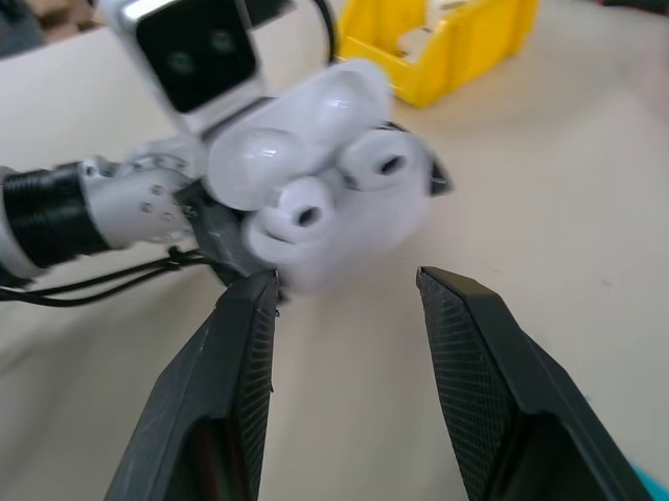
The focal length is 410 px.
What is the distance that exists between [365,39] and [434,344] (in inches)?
16.04

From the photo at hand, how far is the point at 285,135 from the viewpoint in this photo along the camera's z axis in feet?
0.402

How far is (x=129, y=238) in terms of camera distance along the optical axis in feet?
0.783

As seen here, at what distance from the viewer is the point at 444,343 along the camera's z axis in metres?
0.083

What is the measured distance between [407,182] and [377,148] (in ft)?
0.053

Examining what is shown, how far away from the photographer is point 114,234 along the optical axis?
0.766 feet

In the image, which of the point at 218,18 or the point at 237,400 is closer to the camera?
the point at 237,400

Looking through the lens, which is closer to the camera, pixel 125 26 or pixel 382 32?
pixel 125 26

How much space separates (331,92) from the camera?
0.121m

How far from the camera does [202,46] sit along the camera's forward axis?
15.1 cm

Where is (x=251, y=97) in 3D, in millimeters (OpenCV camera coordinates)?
(-32, -64, 171)

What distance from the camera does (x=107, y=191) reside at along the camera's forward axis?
0.741 ft

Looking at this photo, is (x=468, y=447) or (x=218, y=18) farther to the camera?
(x=218, y=18)

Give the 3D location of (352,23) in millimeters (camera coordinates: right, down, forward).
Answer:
(23, -224, 403)

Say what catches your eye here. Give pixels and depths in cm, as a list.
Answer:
- open case (335, 177): 12.9 cm

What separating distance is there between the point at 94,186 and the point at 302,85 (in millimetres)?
161

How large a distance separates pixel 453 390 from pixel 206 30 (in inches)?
5.74

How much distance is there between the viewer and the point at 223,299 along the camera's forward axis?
0.077 meters
